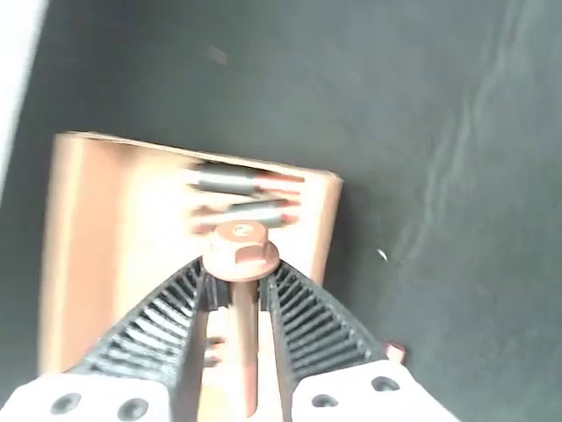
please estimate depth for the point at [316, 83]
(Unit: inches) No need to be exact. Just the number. 8
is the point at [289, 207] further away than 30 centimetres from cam No
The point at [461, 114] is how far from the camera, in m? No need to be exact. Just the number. 0.20
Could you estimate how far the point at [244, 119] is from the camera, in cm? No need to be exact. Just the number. 23
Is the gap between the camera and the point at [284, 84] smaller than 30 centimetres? Yes
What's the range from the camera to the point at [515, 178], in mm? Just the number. 192
